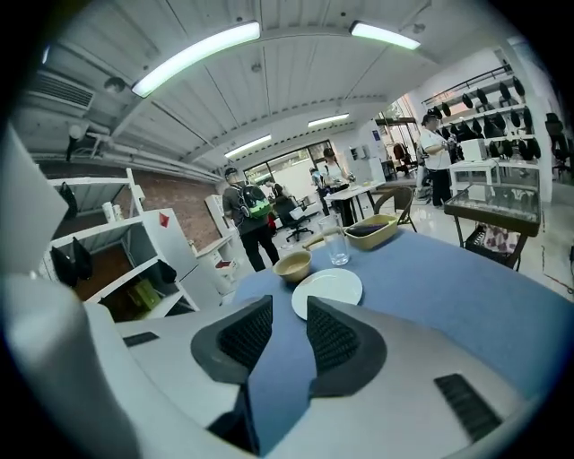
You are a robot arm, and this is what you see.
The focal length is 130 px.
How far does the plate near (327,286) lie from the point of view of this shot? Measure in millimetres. roughly 296 millimetres
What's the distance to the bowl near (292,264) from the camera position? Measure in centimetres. roughly 44.6 centimetres
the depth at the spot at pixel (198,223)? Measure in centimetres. roughly 280.1 centimetres
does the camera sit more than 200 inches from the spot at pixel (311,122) nope
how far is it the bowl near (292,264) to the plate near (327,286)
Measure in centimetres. roughly 17.0 centimetres
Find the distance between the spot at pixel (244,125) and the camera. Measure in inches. roughly 96.0 inches
